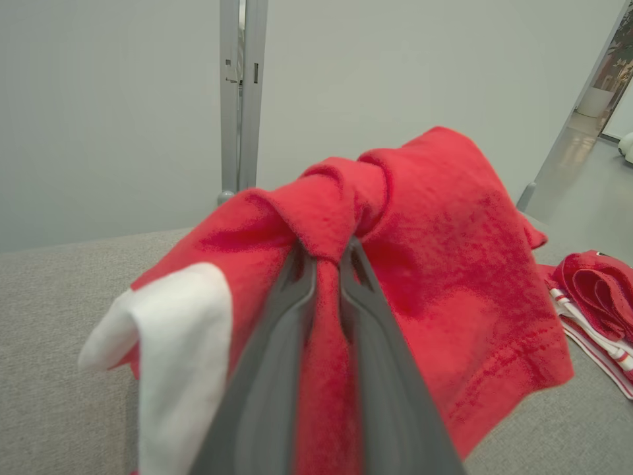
1. What's the distance to the garment at (x=442, y=264) from the camera position? I need it in inches.
about 4.2 in
2. From this vantage point, how far off is the spot at pixel (x=202, y=202)? I need it in inches.
about 27.2 in
3. Identify whichever of the spot at pixel (x=345, y=216) and the spot at pixel (x=573, y=148) lies farther from the camera.
the spot at pixel (x=573, y=148)
4. Checking: how far is the spot at pixel (x=134, y=140) from my camera right now? I need it in inches.
about 22.3 in
5. What's the as-the-crow-flies distance from the spot at pixel (x=339, y=64) to the garment at (x=442, y=264)? I need it in inches.
about 25.1 in
